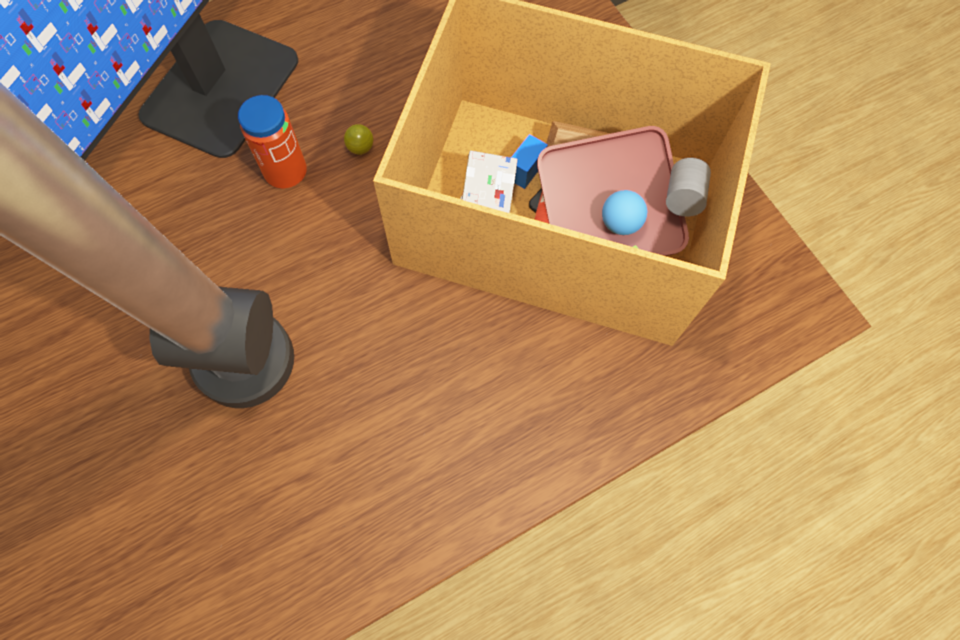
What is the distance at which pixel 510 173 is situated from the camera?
991 millimetres

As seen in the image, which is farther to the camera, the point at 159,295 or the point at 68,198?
the point at 159,295

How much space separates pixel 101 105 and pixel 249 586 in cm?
61.8

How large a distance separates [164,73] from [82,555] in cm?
71.6

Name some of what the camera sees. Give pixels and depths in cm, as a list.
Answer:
- ball [358,139]: 105.4 cm
- tray [607,173]: 96.4 cm

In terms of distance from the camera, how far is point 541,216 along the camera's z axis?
983 millimetres

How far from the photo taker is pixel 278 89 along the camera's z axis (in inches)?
44.21

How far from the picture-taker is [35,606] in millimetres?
864

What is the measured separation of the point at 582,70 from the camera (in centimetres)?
98.5

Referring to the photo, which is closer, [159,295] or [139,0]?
[159,295]

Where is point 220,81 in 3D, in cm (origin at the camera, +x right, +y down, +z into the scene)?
(-39.8, -36.6, 112.3)

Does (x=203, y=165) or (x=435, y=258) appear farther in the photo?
(x=203, y=165)

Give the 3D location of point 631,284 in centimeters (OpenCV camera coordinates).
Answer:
(17.8, -4.2, 86.0)

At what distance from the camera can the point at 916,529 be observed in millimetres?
1795

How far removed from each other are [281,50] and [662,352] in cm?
74.3

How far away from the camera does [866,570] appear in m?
1.760

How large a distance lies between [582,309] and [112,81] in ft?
2.163

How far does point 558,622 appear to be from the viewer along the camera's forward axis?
1711 mm
